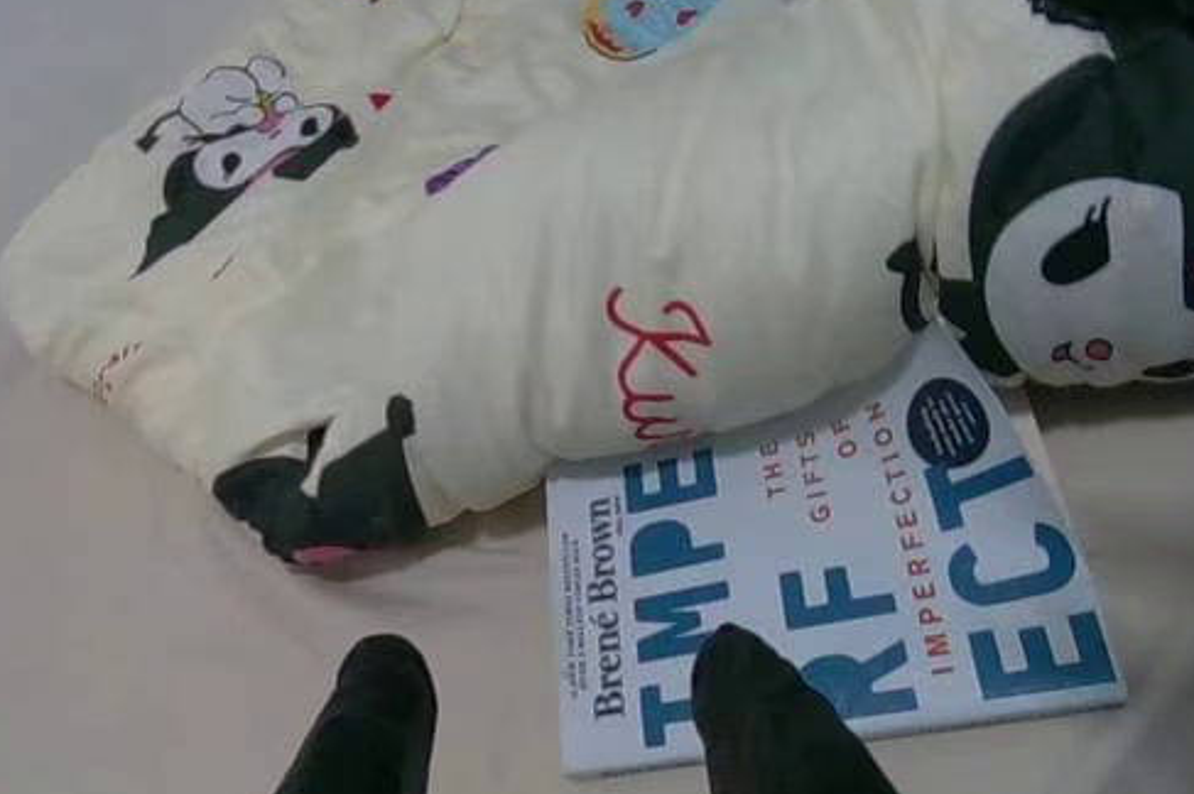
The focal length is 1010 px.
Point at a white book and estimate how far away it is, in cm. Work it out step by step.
Position in the image: (832, 572)
Edges: (548, 580), (1058, 512)
Size in the image = √((1058 − 548)² + (580 − 512)²) = 515 px
Physical size ≈ 19.7 cm
Depth = focal length × physical size ÷ size in the image = 1010 × 19.7 ÷ 515 = 38.6 cm
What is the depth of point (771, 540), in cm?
40.8
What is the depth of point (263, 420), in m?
0.532
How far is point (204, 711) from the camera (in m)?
0.520
